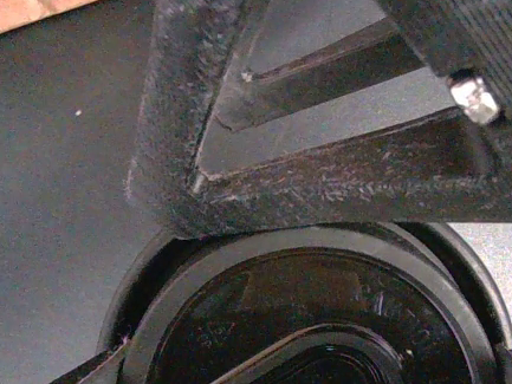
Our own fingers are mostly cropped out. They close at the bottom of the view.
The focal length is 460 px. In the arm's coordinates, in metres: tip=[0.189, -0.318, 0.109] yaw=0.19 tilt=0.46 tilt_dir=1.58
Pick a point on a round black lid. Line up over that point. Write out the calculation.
Round black lid: at (302, 379)
Spot straight below the gripper: (316, 372)
Error right in the picture ≈ -0.004 m
Error up in the picture ≈ 0.001 m
Picture right, in the arm's axes = (cos(yaw), sin(yaw)) = (cos(0.19), sin(0.19)) = (0.982, 0.189)
Picture up, in the arm's axes = (-sin(yaw), cos(yaw)) = (-0.189, 0.982)
Move = error right × picture right + error up × picture up = -0.004 × (0.982, 0.189) + 0.001 × (-0.189, 0.982) = (-0.004, 0.000) m
Target = tip + move = (0.189, -0.318) + (-0.004, 0.000) = (0.185, -0.318) m
Distance to move = √((-0.004)² + 0.000²) = 0.004 m
Already lined up (within 0.02 m)? 0.004 < 0.02, so yes
